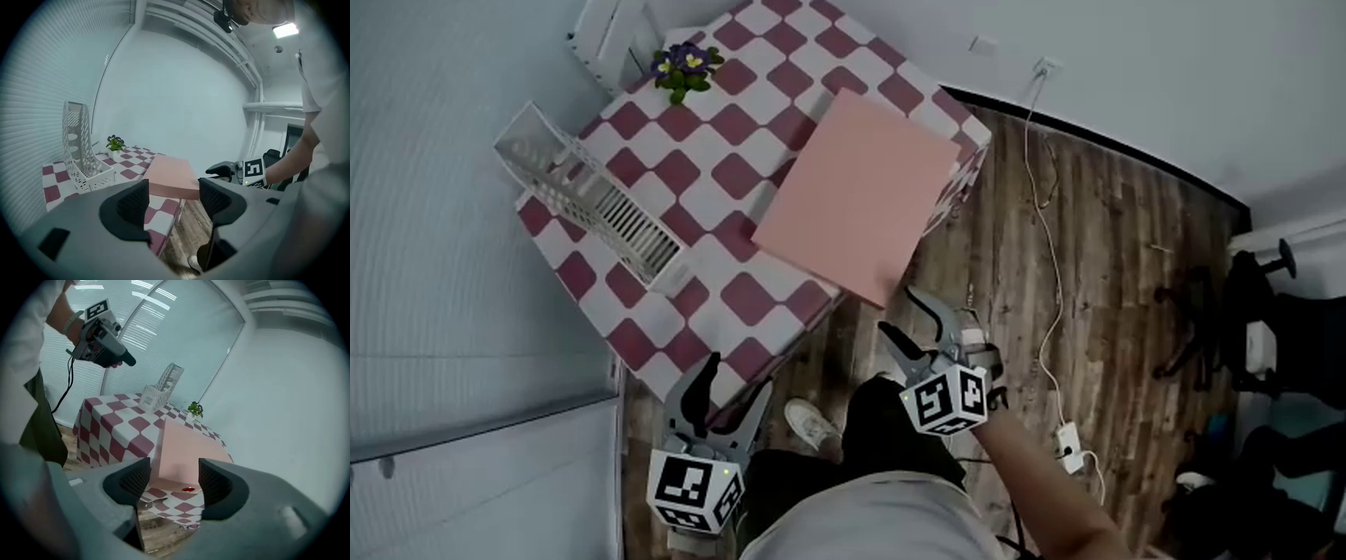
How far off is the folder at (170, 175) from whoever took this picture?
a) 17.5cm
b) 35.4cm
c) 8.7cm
b
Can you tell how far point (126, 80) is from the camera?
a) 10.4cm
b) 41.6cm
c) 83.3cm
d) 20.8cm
c
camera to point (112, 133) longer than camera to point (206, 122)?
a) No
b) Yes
a
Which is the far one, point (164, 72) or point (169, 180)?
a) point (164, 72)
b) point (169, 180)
a
